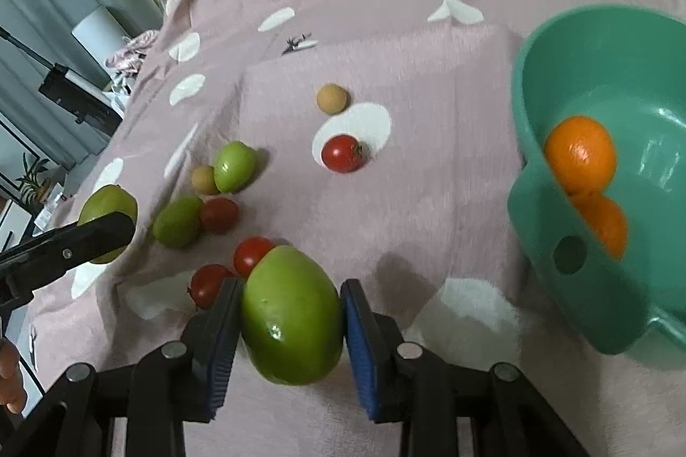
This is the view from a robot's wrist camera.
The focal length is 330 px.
Which way, right or left in the image, would the orange near x=574, y=156 be shoved if the green fruit near x=291, y=304 were pushed straight into it? Answer: Right
In this photo, which way should my eyes move to go from the green fruit near x=291, y=304 to the orange near x=574, y=156, right or left? Answer: Right
In OpenGL-style texture coordinates with v = 0 at the bottom of the image, which has the smaller v, the tomato near x=243, y=263 or the orange near x=574, y=156? Answer: The tomato
In a camera frame with z pointing forward, is the z-offset from the orange near x=574, y=156 to the tomato near x=243, y=263 negative or positive? Answer: Positive
